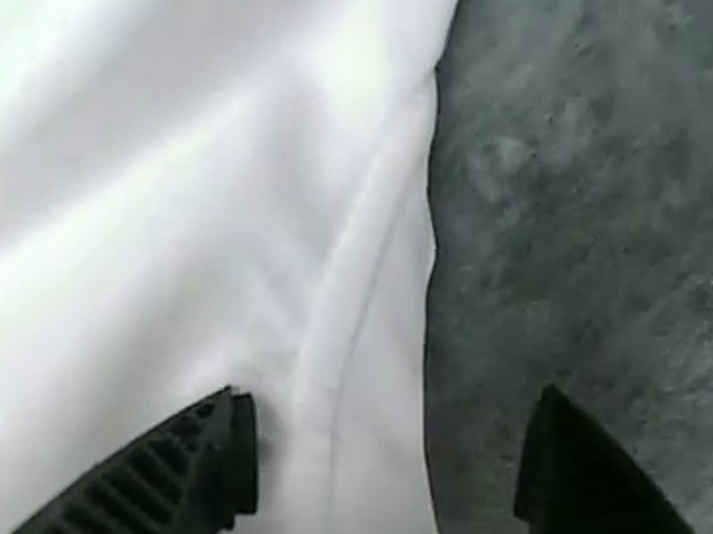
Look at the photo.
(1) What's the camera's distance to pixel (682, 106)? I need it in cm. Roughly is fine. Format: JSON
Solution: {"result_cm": 15}
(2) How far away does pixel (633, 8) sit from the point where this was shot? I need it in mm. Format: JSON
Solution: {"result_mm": 142}
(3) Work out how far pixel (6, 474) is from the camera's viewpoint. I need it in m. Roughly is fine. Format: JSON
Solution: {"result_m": 0.16}
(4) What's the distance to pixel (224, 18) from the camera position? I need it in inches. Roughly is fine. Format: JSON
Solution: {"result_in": 5}
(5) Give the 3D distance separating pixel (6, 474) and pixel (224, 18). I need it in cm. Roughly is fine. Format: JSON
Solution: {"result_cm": 9}
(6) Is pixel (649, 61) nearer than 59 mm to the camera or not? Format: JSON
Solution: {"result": false}
